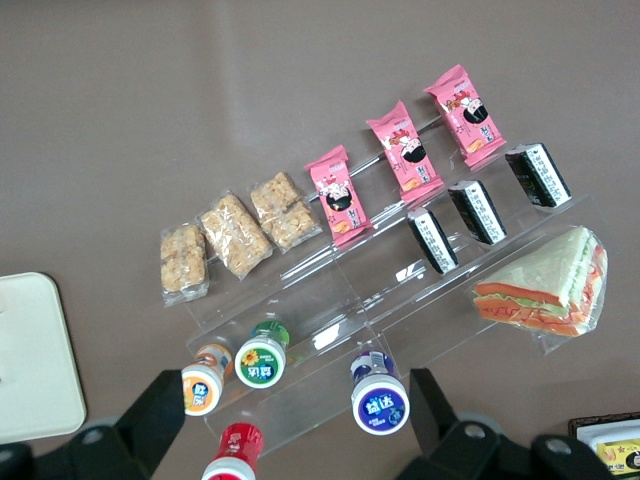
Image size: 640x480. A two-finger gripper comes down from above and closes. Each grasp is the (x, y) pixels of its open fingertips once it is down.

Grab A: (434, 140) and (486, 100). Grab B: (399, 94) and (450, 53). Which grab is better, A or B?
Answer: A

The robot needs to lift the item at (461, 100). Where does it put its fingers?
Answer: [[436, 144], [486, 99]]

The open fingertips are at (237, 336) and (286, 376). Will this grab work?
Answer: Yes

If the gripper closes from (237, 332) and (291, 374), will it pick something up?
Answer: Yes

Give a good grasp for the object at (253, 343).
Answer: [[234, 342], [292, 367]]

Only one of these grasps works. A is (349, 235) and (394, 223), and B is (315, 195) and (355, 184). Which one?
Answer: B

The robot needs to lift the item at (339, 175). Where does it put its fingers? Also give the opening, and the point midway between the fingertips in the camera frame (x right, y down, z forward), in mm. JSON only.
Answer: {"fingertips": [[316, 210], [362, 192]], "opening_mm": 69, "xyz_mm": [21, -55, 540]}

